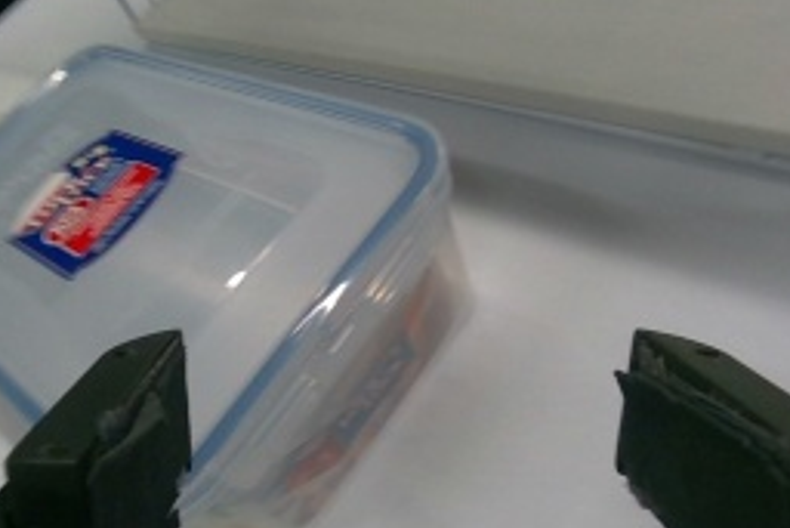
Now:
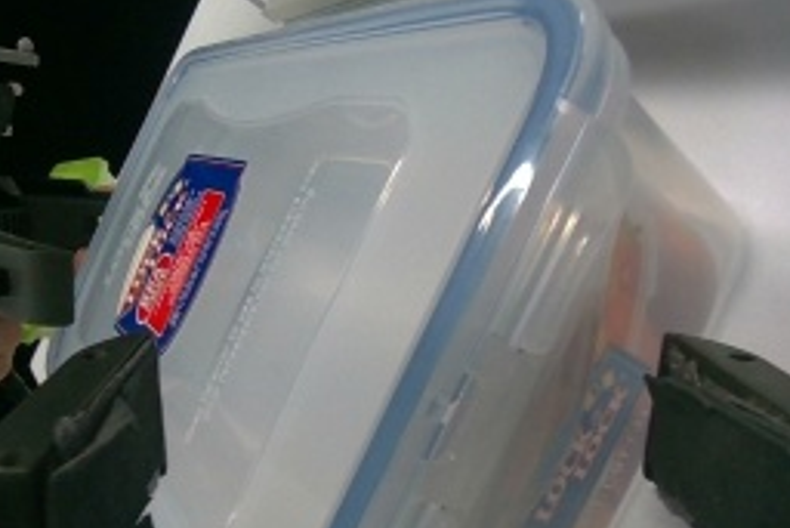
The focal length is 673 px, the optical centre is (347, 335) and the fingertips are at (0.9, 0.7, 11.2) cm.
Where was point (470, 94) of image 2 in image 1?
[369, 166]
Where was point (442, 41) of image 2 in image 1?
[353, 130]
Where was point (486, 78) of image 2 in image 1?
[380, 161]
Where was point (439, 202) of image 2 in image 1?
[337, 226]
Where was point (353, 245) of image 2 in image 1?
[271, 235]
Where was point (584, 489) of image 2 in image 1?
[365, 416]
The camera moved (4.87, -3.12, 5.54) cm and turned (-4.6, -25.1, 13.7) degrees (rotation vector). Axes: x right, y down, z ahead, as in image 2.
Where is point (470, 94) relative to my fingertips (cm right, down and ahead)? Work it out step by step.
Match in image 1: (369, 166)
Lens distortion: small
With the camera's turn undone = (369, 166) rotated by (4.6, 25.1, -13.7) degrees = (635, 46)
Parallax in x = 635 - 470 = 165 px
Pixels from centre = 635 - 347 = 288 px
Depth = (focal length * move right - pixels from centre * move ahead) / parallax = (673 * 4.87 - 288 * 5.54) / 165 = (3277.51 - 1595.52) / 165 = 1681.99 / 165 = 10.2 cm
Right of the camera = (x - centre x) * depth / focal length = (470 - 347) * 10.2 / 673 = 1.9 cm
Down from the camera = (y - centre y) * depth / focal length = (94 - 335) * 10.2 / 673 = -3.7 cm
From the fingertips = (right, down, depth) - fingertips = (1.9, -3.7, 10.2) - (0.9, 0.7, 11.2) = (1.0, -4.4, -1.0) cm
Between the fingers? no
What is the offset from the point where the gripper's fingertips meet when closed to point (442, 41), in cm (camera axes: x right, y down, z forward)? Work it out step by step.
Match in image 1: (353, 130)
Lens distortion: small
With the camera's turn undone = (353, 130) rotated by (4.6, 25.1, -13.7) degrees = (606, 14)
Parallax in x = 606 - 442 = 164 px
Pixels from centre = 606 - 347 = 259 px
Depth = (focal length * move right - pixels from centre * move ahead) / parallax = (673 * 4.87 - 259 * 5.54) / 164 = (3277.51 - 1434.86) / 164 = 1842.65 / 164 = 11.2 cm
Right of the camera = (x - centre x) * depth / focal length = (442 - 347) * 11.2 / 673 = 1.6 cm
Down from the camera = (y - centre y) * depth / focal length = (41 - 335) * 11.2 / 673 = -4.9 cm
From the fingertips = (right, down, depth) - fingertips = (1.6, -4.9, 11.2) - (0.9, 0.7, 11.2) = (0.7, -5.6, 0.0) cm
Between the fingers? no
